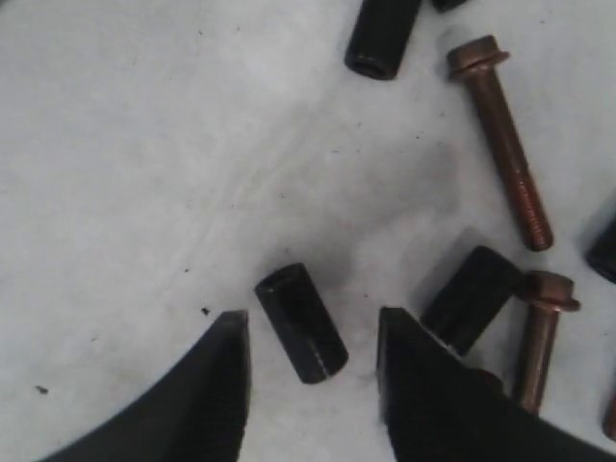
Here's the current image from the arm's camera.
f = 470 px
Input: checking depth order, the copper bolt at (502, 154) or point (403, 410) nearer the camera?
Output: point (403, 410)
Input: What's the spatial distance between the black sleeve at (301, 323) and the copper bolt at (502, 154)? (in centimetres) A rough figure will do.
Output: 8 centimetres
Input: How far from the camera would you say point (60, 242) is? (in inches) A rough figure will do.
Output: 5 inches
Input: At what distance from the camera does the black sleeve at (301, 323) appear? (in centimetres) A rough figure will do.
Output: 13 centimetres
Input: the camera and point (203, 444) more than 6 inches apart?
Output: no
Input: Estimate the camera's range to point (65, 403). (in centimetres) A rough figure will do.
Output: 14 centimetres
